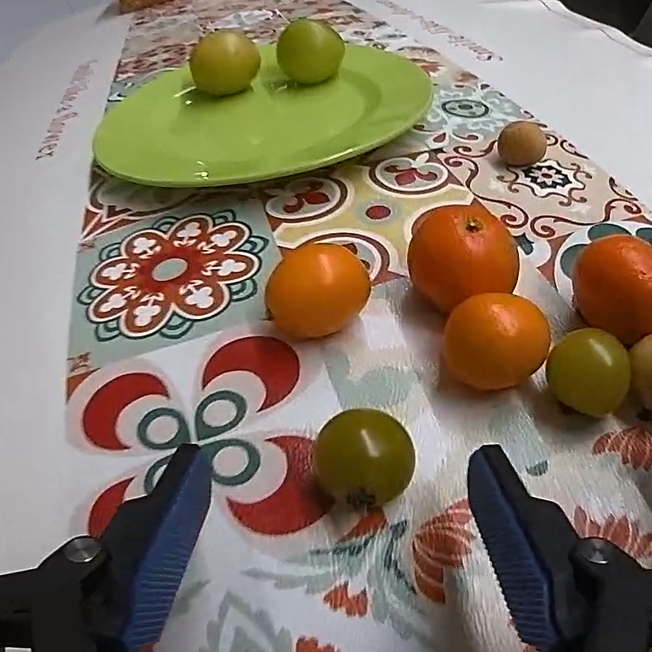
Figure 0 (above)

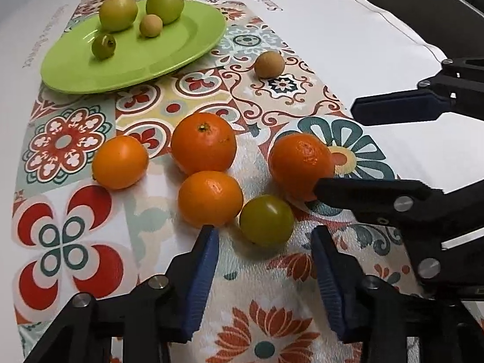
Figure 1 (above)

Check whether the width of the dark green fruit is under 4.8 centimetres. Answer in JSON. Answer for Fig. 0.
{"answer": true}
